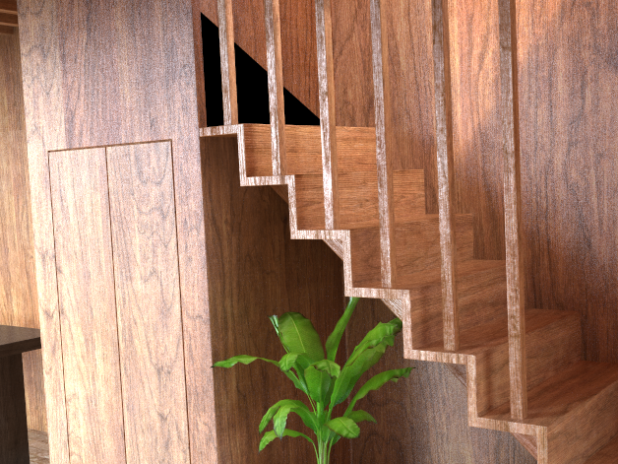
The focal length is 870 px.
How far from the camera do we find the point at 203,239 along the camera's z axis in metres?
3.04

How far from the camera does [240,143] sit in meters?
2.90

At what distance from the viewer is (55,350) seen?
11.8 feet

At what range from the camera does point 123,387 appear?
3.36m

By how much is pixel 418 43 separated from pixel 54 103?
1.46m

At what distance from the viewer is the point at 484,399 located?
2.49 meters

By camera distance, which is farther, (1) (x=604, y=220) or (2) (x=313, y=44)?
(2) (x=313, y=44)

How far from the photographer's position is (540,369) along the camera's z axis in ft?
9.26

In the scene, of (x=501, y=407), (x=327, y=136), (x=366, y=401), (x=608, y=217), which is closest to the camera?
(x=501, y=407)

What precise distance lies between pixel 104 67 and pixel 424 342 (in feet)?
5.26

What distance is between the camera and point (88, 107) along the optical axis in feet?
11.0

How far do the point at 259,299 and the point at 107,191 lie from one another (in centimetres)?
71

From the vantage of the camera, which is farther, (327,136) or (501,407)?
(327,136)

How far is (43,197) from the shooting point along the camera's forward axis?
356 cm

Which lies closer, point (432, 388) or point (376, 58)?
point (376, 58)

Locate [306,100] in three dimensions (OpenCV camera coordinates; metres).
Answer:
(-0.01, -0.56, 3.76)

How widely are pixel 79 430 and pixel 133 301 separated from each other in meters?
0.67

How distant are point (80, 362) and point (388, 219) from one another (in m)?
1.56

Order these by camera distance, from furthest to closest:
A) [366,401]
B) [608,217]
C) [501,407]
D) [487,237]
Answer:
[366,401] → [487,237] → [608,217] → [501,407]

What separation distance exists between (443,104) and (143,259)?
133 centimetres

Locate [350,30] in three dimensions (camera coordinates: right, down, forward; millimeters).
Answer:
(171, -827, 3593)

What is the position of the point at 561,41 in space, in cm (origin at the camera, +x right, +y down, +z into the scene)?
(88, -66, 307)

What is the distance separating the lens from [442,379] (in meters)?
3.46
